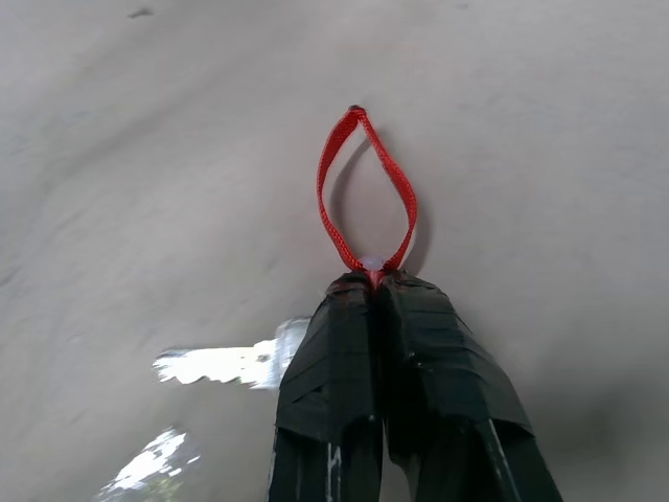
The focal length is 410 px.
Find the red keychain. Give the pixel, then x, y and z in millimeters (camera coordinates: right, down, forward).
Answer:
(365, 188), at (11, -18, 121)

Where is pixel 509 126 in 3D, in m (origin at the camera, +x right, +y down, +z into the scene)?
(0.058, -0.040, 0.132)

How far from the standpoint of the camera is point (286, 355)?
10.2 centimetres

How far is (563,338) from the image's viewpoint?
0.331ft

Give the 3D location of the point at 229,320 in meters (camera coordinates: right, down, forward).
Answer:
(-0.027, 0.019, 0.111)

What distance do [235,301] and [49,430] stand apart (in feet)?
0.180

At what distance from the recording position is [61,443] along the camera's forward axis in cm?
10.0

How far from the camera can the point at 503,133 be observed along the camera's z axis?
13.1 cm

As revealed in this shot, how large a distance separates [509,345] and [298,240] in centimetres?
6.2

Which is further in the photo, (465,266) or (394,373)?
(465,266)

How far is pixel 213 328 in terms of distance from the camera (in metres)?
0.110

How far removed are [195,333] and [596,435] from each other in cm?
9.8

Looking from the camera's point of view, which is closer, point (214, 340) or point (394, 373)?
point (394, 373)

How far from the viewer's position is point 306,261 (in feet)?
0.379

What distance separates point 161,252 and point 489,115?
0.112 meters

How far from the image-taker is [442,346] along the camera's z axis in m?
0.065

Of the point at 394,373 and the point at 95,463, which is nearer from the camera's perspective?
the point at 394,373

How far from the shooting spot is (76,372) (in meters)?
0.107
